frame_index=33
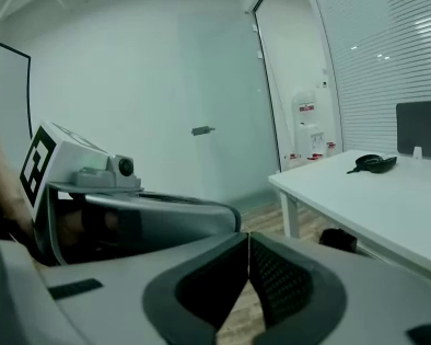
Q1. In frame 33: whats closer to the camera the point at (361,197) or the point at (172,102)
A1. The point at (361,197)

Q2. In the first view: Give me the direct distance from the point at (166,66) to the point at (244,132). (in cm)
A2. 98 cm

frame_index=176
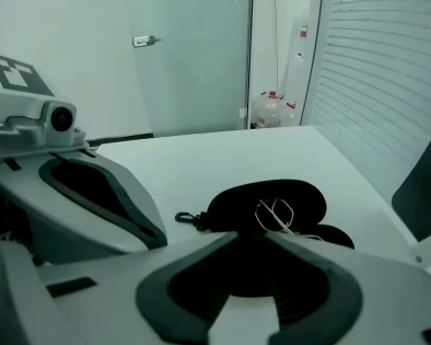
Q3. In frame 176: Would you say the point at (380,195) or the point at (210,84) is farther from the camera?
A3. The point at (210,84)

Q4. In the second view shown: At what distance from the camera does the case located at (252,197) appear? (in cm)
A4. 22 cm

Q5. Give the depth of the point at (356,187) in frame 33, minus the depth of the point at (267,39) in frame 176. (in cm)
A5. -64 cm

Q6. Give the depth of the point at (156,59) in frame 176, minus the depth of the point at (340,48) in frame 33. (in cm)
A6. 44 cm

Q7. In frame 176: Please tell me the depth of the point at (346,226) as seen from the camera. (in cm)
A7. 18 cm

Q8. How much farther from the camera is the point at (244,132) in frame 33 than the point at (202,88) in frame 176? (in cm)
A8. 41 cm

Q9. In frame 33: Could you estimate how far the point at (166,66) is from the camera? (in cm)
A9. 137 cm

